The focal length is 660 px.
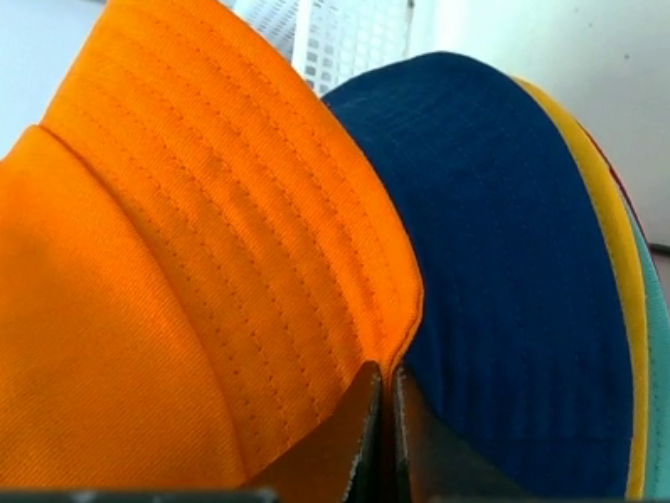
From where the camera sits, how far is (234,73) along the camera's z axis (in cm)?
16.3

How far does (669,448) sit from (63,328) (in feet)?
0.464

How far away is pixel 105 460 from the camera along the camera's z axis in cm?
13.8

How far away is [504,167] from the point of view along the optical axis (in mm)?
159

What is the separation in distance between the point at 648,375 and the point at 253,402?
0.090 metres

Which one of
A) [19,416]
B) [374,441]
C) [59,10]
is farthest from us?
[59,10]

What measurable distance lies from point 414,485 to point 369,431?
23 mm

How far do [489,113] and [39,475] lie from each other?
13.3 centimetres

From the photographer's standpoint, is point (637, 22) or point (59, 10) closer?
point (637, 22)

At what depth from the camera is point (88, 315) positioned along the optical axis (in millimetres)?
151

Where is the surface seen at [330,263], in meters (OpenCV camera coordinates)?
(-0.001, 0.003, 0.149)

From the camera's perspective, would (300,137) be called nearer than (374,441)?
No

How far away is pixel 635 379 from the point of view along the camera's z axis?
0.140 metres

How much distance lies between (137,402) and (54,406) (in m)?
0.017

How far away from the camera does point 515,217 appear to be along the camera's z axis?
0.153 meters

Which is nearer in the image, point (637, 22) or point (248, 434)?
point (248, 434)

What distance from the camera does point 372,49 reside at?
533 millimetres

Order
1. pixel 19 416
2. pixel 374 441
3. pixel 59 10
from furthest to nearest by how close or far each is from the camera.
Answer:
1. pixel 59 10
2. pixel 19 416
3. pixel 374 441

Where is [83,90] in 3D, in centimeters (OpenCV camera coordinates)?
(-6.3, -4.1, 17.6)

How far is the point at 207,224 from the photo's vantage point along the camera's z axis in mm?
155

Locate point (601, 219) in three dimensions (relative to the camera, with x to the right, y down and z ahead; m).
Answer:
(0.063, -0.008, 0.152)

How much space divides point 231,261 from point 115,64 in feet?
0.203

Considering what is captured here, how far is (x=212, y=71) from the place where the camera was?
0.164 m
